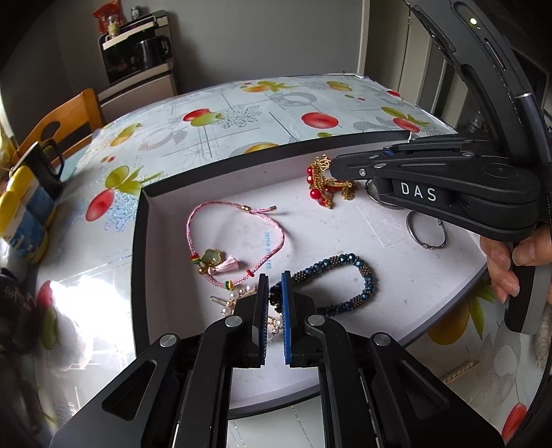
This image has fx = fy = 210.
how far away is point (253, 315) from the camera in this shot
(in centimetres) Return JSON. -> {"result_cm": 9}
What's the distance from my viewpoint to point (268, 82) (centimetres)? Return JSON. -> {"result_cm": 42}
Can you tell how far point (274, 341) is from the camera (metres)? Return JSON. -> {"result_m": 0.12}
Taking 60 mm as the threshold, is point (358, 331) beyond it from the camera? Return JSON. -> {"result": true}
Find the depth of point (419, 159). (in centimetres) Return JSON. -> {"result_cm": 9}
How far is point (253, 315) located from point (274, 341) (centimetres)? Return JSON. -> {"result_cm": 5}
